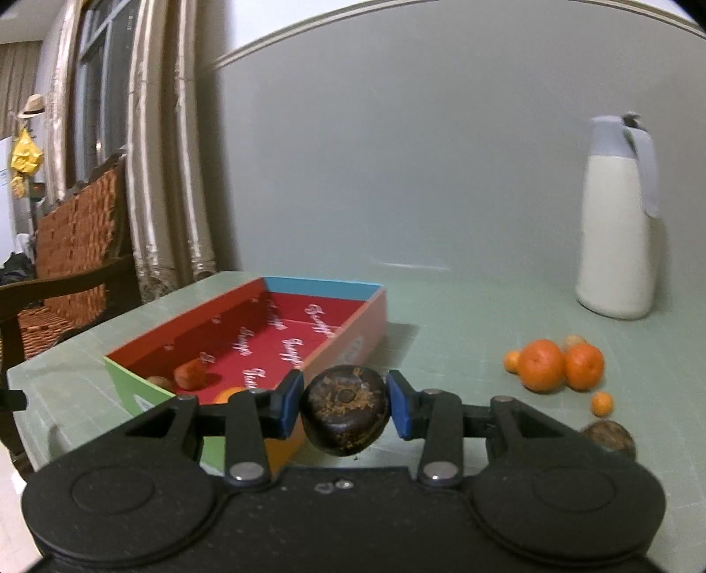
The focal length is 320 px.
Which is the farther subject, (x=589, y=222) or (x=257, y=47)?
(x=257, y=47)

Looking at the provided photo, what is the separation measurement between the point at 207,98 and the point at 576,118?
0.84 m

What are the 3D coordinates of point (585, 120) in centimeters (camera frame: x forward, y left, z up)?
(36.6, -39.0, 29.0)

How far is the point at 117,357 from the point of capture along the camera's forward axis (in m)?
0.23

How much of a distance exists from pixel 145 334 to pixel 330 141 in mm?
498

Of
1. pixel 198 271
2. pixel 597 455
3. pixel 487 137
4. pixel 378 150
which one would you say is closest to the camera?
pixel 597 455

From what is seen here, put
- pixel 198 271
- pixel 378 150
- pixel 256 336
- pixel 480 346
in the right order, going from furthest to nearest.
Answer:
1. pixel 198 271
2. pixel 378 150
3. pixel 256 336
4. pixel 480 346

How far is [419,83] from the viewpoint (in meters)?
0.48

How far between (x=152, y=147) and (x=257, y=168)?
0.28 metres

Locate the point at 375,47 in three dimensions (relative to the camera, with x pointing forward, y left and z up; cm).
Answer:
(48.3, -5.8, 47.6)

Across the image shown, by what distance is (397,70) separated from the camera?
1.589 feet

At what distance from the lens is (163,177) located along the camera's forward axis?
675 millimetres

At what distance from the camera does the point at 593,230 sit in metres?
0.34

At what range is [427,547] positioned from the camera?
0.124 ft

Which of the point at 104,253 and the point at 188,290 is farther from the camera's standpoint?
the point at 104,253

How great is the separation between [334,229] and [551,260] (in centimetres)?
41.5

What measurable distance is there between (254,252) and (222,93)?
430 millimetres

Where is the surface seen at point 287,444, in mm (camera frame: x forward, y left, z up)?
(197, 37, -94)

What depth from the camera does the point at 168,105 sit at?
633mm

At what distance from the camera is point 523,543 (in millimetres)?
34

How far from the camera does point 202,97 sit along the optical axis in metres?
0.70

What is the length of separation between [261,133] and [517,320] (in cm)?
63.5

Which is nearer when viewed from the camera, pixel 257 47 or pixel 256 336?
pixel 256 336
